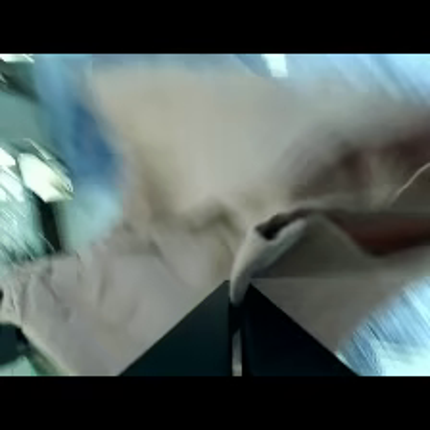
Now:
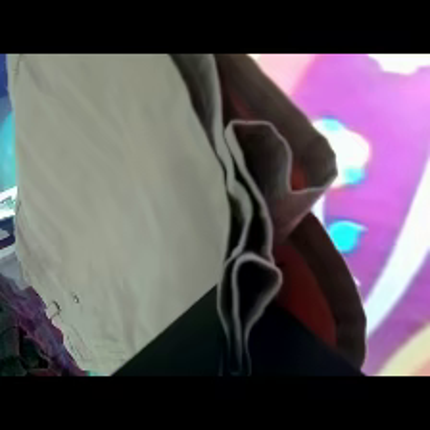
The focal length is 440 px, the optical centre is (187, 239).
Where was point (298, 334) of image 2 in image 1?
on the gripper
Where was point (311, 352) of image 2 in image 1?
on the gripper
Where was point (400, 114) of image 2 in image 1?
out of view
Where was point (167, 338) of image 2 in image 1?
on the gripper
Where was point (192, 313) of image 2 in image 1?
on the gripper
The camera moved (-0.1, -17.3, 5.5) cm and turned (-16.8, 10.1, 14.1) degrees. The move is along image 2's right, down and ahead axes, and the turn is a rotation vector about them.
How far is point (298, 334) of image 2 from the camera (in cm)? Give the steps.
Same point in image 1: it moves with the camera, so can't triangulate
Depth ~ 11.9 cm
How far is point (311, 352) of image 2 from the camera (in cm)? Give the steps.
Same point in image 1: it moves with the camera, so can't triangulate
Depth ~ 10.9 cm
